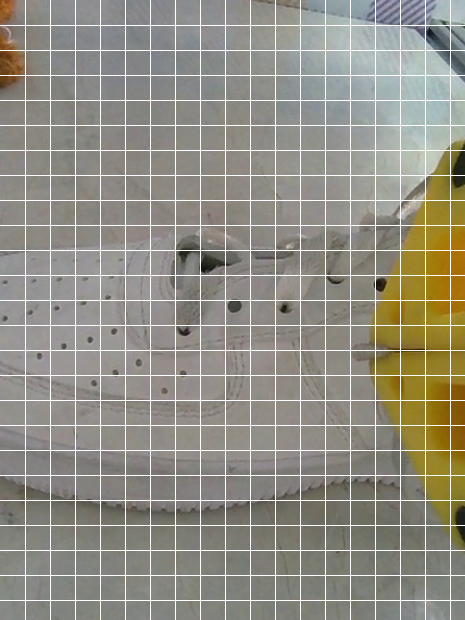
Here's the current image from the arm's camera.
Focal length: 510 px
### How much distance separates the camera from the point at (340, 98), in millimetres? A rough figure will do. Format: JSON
{"result_mm": 469}

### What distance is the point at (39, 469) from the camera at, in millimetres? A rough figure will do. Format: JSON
{"result_mm": 150}

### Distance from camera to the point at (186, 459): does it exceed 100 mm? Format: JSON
{"result": true}

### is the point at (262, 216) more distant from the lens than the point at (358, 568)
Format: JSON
{"result": true}

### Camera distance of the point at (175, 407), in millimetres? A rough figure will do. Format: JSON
{"result_mm": 138}

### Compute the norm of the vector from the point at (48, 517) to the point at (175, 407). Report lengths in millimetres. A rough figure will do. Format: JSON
{"result_mm": 61}

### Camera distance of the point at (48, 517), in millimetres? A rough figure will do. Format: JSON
{"result_mm": 155}

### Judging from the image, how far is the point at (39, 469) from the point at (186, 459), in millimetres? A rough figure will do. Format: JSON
{"result_mm": 47}

